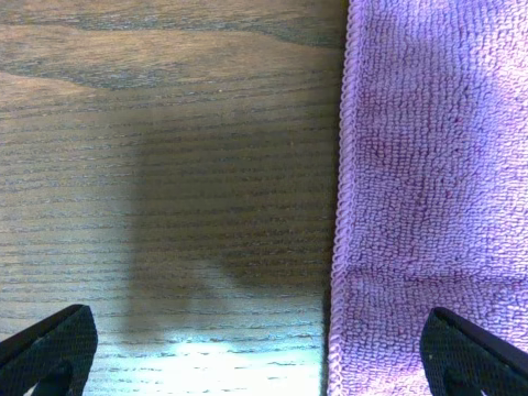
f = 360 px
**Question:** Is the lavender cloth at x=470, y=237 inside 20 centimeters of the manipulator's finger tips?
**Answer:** yes

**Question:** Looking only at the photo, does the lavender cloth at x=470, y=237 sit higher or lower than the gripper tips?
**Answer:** higher

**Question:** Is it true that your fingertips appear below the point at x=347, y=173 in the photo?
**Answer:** yes

